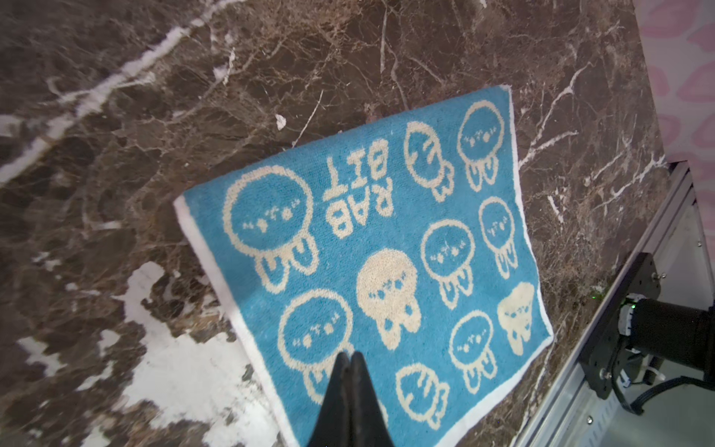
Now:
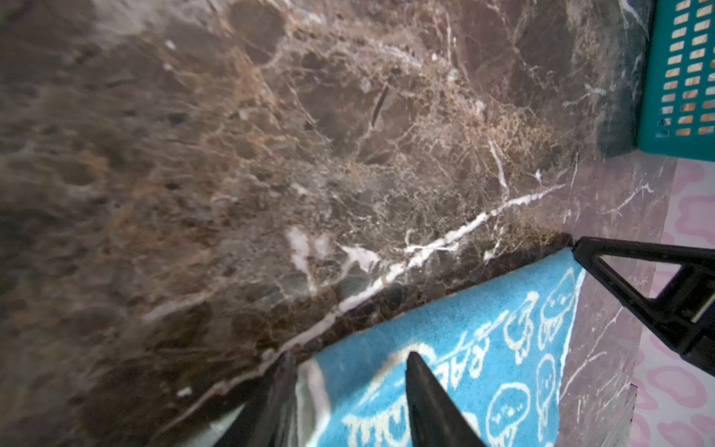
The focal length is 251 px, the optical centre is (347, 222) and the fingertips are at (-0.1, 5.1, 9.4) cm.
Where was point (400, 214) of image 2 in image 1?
[22, 66]
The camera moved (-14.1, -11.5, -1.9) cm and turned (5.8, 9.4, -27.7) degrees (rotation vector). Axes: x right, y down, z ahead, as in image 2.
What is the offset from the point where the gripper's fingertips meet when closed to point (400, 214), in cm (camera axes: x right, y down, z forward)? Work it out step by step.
In image 1: (22, 66)
Lens distortion: small
With the camera's turn undone = (22, 66) rotated by (-5.8, -9.4, 27.7) degrees = (58, -86)
Parallax in x = 58 - 400 = -342 px
Pixels from centre = 58 - 347 = -289 px
Depth = (focal length * move right - pixels from centre * move ahead) / parallax = (251 * (-14.1) - (-289) * (-1.9)) / (-342) = (-3539.1 - 549.1) / (-342) = -4088.2 / (-342) = 12.0 cm
Right of the camera = (x - centre x) * depth / focal length = (400 - 347) * 12.0 / 251 = 2.5 cm
Down from the camera = (y - centre y) * depth / focal length = (214 - 222) * 12.0 / 251 = -0.4 cm
From the fingertips = (right, down, depth) - fingertips = (2.5, -0.4, 12.0) - (-0.1, 5.1, 9.4) = (2.6, -5.5, 2.6) cm
Is that point where the fingertips would close? no
